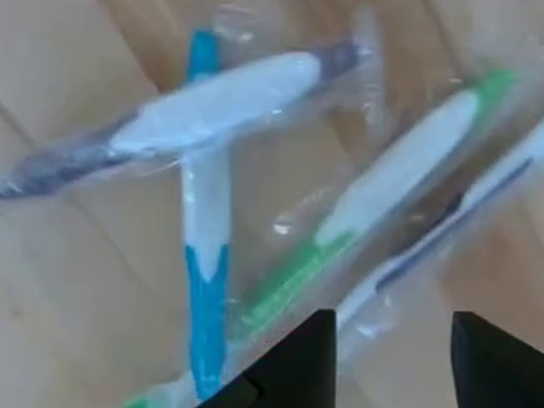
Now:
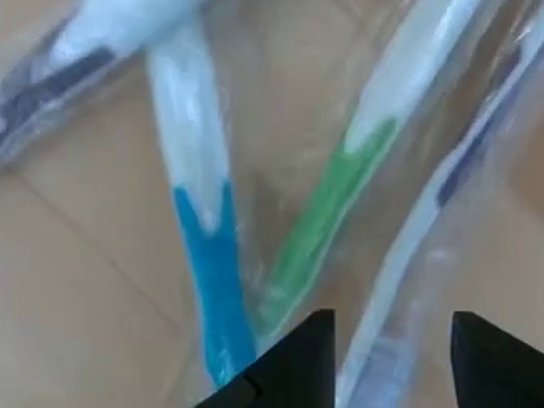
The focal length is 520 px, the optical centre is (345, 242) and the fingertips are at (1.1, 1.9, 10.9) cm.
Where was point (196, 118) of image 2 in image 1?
[211, 202]
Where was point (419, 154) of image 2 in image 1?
[362, 260]
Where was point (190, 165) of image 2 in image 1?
[200, 233]
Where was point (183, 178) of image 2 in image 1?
[194, 240]
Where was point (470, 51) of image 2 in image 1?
[424, 193]
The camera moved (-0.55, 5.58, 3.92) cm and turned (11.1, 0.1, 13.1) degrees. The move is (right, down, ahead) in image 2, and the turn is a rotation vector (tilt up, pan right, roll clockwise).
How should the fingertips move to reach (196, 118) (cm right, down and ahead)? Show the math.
Same point in image 1: (211, 202)
Lens distortion: small
Without the rotation = (211, 202) rotated by (-11.1, -0.1, -13.1) degrees = (215, 334)
Parallax in y = 334 − 118 = 216 px
Pixels from centre = 334 − 242 = 92 px
Depth = (focal length × move down − pixels from centre × move ahead) ÷ parallax = (520 × 5.58 − 92 × 3.92) ÷ 216 = (2901.6 − 360.64) ÷ 216 = 2540.96 ÷ 216 = 11.8 cm
Right of the camera = (x − centre x) × depth ÷ focal length = (196 − 345) × 11.8 ÷ 520 = -3.4 cm
Down from the camera = (y − centre y) × depth ÷ focal length = (118 − 242) × 11.8 ÷ 520 = -2.8 cm
From the fingertips = (right, down, depth) − fingertips = (-3.4, -2.8, 11.8) − (1.1, 1.9, 10.9) = (-4.5, -4.7, 0.9) cm
Between the fingers? no
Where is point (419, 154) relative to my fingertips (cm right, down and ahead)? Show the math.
Same point in image 1: (362, 260)
Lens distortion: small
Without the rotation = (362, 260) rotated by (-11.1, -0.1, -13.1) degrees = (377, 358)
Parallax in y = 358 − 154 = 204 px
Pixels from centre = 358 − 242 = 116 px
Depth = (focal length × move down − pixels from centre × move ahead) ÷ parallax = (520 × 5.58 − 116 × 3.92) ÷ 204 = (2901.6 − 454.72) ÷ 204 = 2446.88 ÷ 204 = 12.0 cm
Right of the camera = (x − centre x) × depth ÷ focal length = (419 − 345) × 12.0 ÷ 520 = 1.7 cm
Down from the camera = (y − centre y) × depth ÷ focal length = (154 − 242) × 12.0 ÷ 520 = -2.0 cm
From the fingertips = (right, down, depth) − fingertips = (1.7, -2.0, 12.0) − (1.1, 1.9, 10.9) = (0.6, -3.9, 1.1) cm
Between the fingers? no
